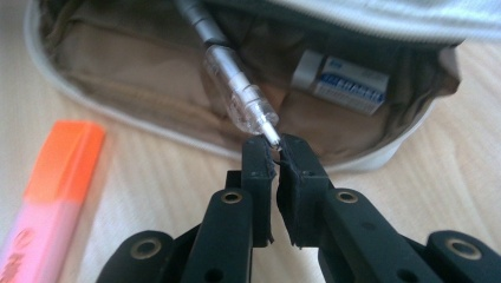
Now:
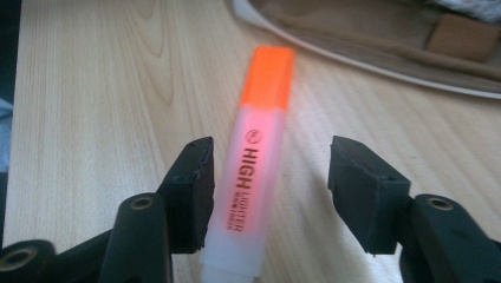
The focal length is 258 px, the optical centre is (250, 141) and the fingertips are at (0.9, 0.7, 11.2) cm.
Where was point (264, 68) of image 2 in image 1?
[55, 150]
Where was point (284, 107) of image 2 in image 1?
[69, 196]
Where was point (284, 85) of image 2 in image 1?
[75, 167]
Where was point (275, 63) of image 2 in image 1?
[72, 142]
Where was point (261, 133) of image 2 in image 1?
[34, 233]
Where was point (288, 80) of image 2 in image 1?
[95, 155]
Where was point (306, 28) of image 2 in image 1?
[112, 92]
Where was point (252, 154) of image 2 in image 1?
[18, 261]
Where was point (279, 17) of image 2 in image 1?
[84, 80]
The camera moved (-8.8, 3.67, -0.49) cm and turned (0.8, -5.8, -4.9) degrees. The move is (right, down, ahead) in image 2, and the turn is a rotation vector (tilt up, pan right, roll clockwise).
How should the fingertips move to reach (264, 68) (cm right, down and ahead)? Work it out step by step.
In image 1: (55, 150)
Lens distortion: small
Corrected for the turn = (55, 150) rotated by (-0.8, 5.8, 4.9) degrees = (93, 138)
Parallax in x = 93 - 264 = -171 px
Pixels from centre = 93 - 250 = -157 px
Depth = (focal length * move right - pixels from centre * move ahead) / parallax = (258 * (-8.8) - (-157) * (-0.49)) / (-171) = (-2270.4 - 76.93) / (-171) = -2347.33 / (-171) = 13.7 cm
Right of the camera = (x - centre x) * depth / focal length = (264 - 250) * 13.7 / 258 = 0.7 cm
Down from the camera = (y - centre y) * depth / focal length = (68 - 141) * 13.7 / 258 = -3.9 cm
Offset = (right, down, depth) - fingertips = (0.7, -3.9, 13.7) - (0.9, 0.7, 11.2) = (-0.2, -4.6, 2.5) cm
If I closed now, would that point be between the fingertips? no
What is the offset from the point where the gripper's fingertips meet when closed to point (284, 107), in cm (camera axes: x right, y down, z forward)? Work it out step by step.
In image 1: (69, 196)
Lens distortion: small
Corrected for the turn = (69, 196) rotated by (-0.8, 5.8, 4.9) degrees = (101, 183)
Parallax in x = 101 - 284 = -183 px
Pixels from centre = 101 - 250 = -149 px
Depth = (focal length * move right - pixels from centre * move ahead) / parallax = (258 * (-8.8) - (-149) * (-0.49)) / (-183) = (-2270.4 - 73.01) / (-183) = -2343.41 / (-183) = 12.8 cm
Right of the camera = (x - centre x) * depth / focal length = (284 - 250) * 12.8 / 258 = 1.7 cm
Down from the camera = (y - centre y) * depth / focal length = (107 - 141) * 12.8 / 258 = -1.7 cm
Offset = (right, down, depth) - fingertips = (1.7, -1.7, 12.8) - (0.9, 0.7, 11.2) = (0.8, -2.4, 1.6) cm
If I closed now, would that point be between the fingertips? no
